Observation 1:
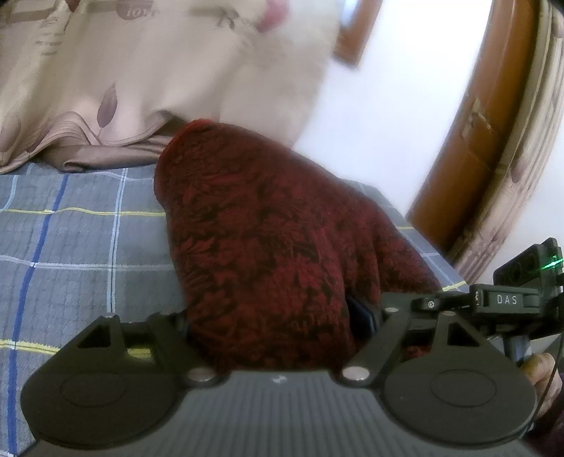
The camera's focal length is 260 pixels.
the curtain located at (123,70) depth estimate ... 13.0 in
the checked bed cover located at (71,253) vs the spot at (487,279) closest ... the checked bed cover located at (71,253)
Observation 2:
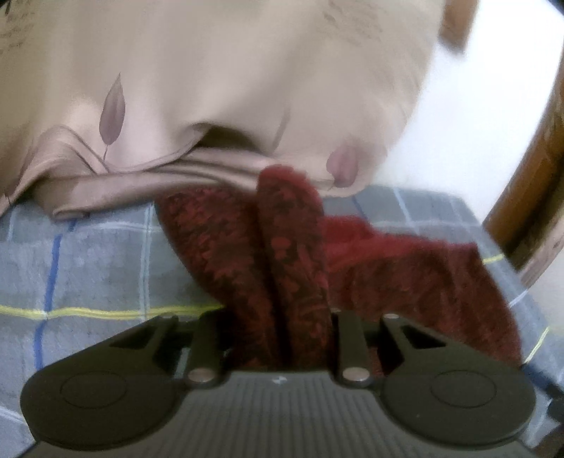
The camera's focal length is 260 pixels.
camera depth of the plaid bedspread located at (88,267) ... 7.7 in
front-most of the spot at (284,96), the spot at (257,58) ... the spot at (257,58)
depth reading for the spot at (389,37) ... 10.6 in
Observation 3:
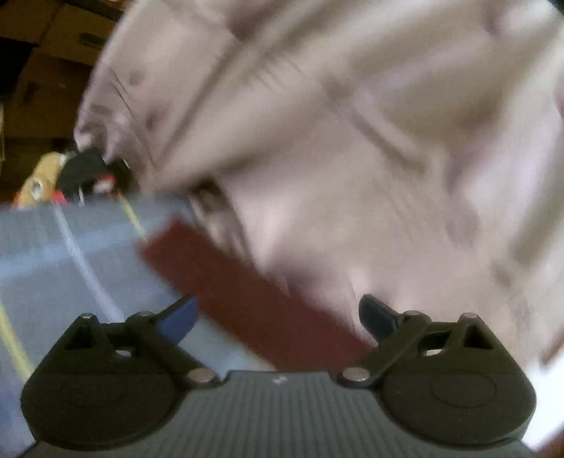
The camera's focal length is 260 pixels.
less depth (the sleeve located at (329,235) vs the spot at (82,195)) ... the sleeve located at (329,235)
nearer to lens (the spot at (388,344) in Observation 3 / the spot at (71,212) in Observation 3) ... the spot at (388,344) in Observation 3
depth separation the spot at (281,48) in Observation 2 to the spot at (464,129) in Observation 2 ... 8.8 in
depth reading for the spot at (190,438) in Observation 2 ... 1.5 in
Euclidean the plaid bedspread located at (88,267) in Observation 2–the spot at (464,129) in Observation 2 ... 26.6 in
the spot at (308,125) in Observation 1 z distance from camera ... 22.8 in
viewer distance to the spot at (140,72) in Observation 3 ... 19.6 in
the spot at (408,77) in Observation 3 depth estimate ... 13.7 in
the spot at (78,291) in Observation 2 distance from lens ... 6.9 in
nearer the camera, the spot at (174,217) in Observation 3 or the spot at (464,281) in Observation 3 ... the spot at (174,217) in Observation 3
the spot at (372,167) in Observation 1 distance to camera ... 28.5 in
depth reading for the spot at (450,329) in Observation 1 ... 2.9 in
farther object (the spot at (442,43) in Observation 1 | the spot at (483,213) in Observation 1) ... the spot at (483,213) in Observation 1
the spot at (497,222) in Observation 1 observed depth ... 37.5 in
